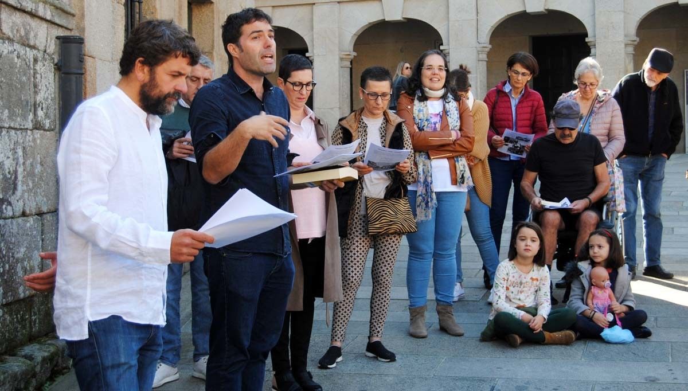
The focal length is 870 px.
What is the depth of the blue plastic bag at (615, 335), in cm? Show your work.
Opposite edges: (600, 335), (633, 335)
Real span ≈ 22.9 cm
Span in the image = 633 - 600 = 33 px
Depth = focal length × real span / span in the image = 870 × 22.9 / 33 = 603.7 cm
